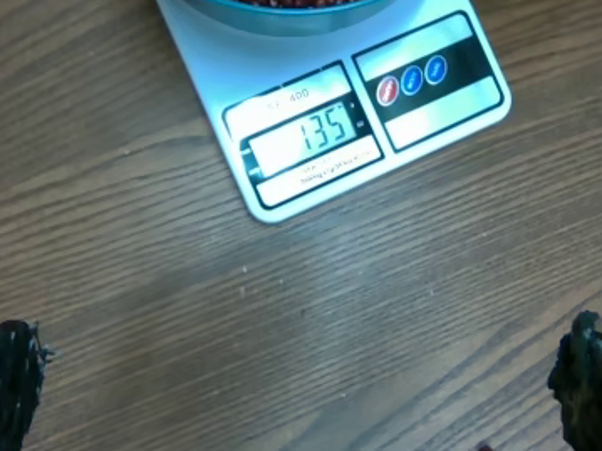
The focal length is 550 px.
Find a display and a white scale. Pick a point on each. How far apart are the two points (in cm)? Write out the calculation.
Display: at (307, 136), depth ≈ 27.8 cm
White scale: at (332, 106), depth ≈ 28.0 cm
Difference in the image plane ≈ 2.0 cm
Depth difference = 28.0 − 27.8 = 0.2 cm
Straight-line distance = √(difference in the image plane² + depth difference²) = √(2.0² + 0.2²) = 2.0 cm
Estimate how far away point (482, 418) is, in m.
0.276
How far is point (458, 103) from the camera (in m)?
0.288
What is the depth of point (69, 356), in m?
0.268
